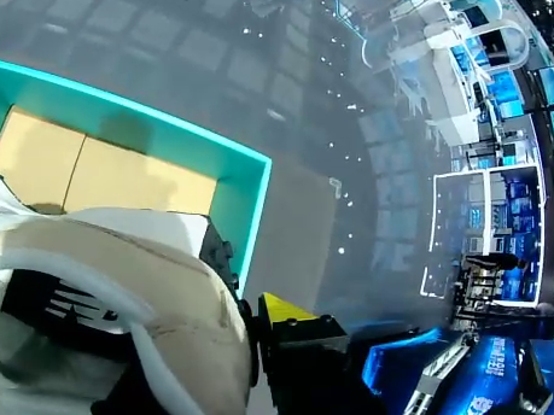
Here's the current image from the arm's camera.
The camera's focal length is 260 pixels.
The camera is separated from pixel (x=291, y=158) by 494 millimeters.
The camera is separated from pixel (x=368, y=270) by 656 millimeters.
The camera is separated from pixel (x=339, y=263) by 577 millimeters.
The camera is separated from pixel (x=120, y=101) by 189 millimeters.
